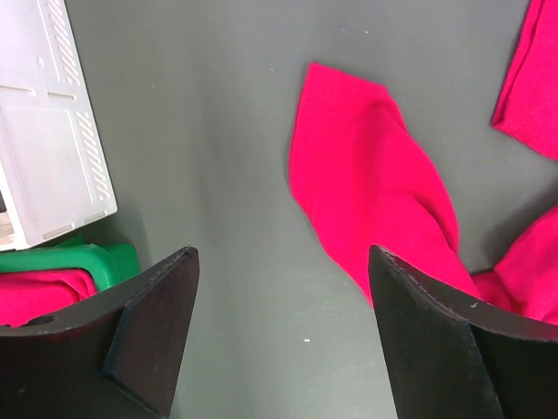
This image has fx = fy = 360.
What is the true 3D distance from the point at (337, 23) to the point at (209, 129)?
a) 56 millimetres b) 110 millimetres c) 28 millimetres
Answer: b
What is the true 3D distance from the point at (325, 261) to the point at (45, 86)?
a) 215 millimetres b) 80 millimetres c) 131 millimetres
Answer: a
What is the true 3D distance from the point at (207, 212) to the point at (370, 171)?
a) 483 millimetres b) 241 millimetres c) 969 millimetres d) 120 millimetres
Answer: d
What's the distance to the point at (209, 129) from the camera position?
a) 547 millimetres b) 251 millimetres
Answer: b
